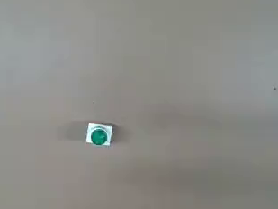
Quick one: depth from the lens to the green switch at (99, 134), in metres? 0.509 metres.
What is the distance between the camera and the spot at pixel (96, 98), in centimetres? 57.5 centimetres.
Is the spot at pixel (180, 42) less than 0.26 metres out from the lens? No.
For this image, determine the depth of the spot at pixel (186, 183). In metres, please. 0.598 metres.
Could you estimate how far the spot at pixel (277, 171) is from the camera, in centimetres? 61.2 centimetres.
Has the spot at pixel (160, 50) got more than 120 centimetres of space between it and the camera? No.
